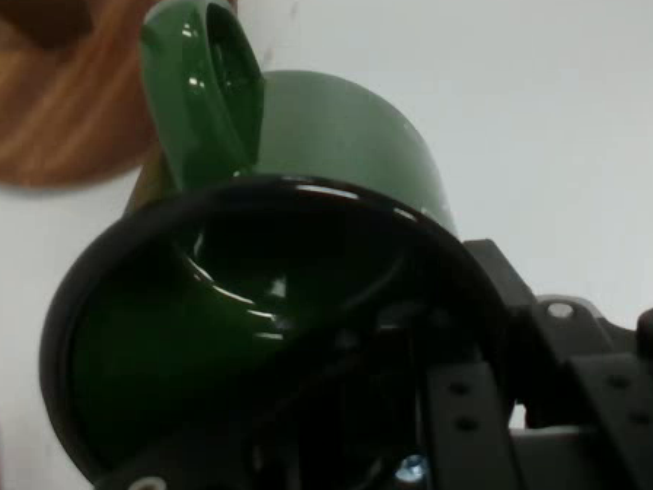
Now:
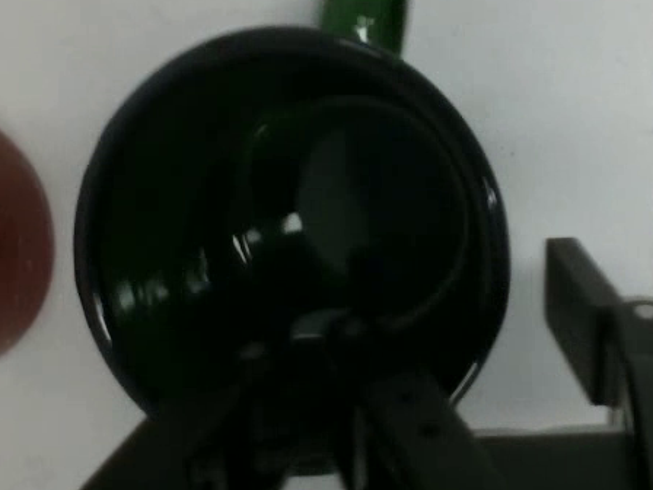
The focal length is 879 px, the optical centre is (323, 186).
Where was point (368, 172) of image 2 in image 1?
out of view
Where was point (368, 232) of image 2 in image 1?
out of view
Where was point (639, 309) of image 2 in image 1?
on the gripper
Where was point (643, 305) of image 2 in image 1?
on the gripper
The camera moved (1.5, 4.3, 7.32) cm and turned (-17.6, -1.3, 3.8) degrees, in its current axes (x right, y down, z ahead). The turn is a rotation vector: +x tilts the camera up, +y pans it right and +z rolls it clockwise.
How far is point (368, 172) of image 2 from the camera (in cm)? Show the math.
In image 1: out of view, so can't triangulate
Estimated depth ≈ 24.3 cm
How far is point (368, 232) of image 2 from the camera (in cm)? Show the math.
In image 1: out of view, so can't triangulate
Estimated depth ≈ 24.7 cm
